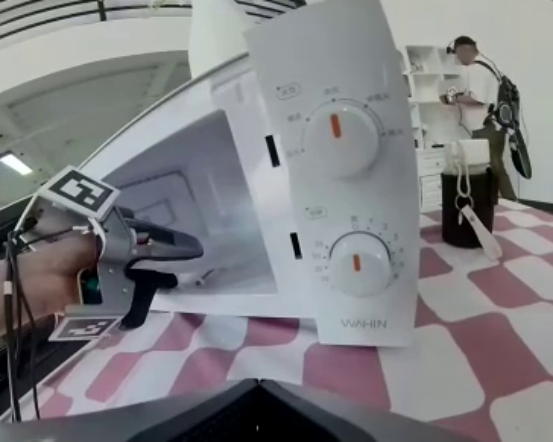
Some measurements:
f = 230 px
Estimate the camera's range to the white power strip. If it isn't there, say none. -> none
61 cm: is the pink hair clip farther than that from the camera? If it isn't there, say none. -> none
Is there a dark cup in view? -> yes
